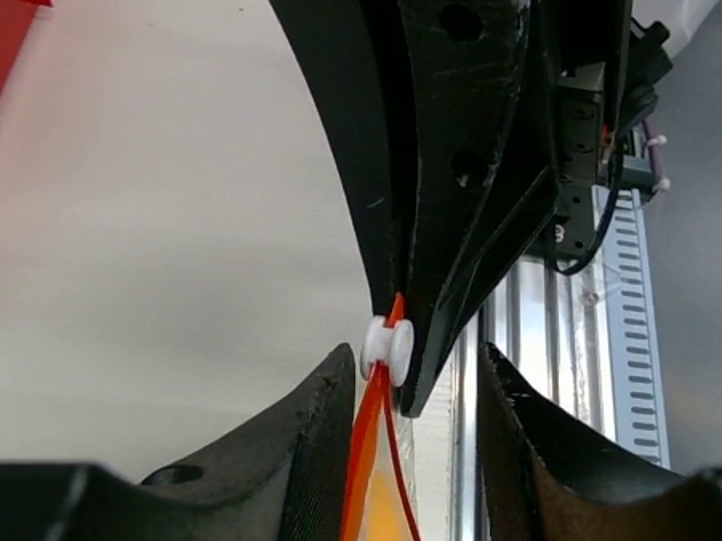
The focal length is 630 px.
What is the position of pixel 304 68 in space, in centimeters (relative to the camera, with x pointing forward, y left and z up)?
(14.1, 1.2, 4.5)

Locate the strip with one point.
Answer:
[357, 477]

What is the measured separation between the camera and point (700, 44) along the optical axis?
600 mm

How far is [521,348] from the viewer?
0.44 meters

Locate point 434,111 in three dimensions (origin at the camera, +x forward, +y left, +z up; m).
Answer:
(0.131, -0.016, 0.033)

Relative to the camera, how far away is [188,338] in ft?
1.34

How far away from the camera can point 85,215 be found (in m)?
0.43

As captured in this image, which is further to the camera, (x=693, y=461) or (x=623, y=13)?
(x=693, y=461)

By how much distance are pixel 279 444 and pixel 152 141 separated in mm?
416

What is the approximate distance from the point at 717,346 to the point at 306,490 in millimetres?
465

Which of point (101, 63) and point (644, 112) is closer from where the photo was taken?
point (644, 112)

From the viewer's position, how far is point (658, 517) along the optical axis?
0.136 feet

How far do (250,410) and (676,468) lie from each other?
293 mm

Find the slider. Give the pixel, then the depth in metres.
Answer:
(388, 349), 0.158 metres

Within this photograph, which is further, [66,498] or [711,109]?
[711,109]

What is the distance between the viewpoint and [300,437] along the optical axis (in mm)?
92

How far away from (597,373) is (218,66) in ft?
1.22

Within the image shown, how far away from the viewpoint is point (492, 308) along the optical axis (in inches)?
17.56

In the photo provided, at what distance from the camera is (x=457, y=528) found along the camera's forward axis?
379 mm
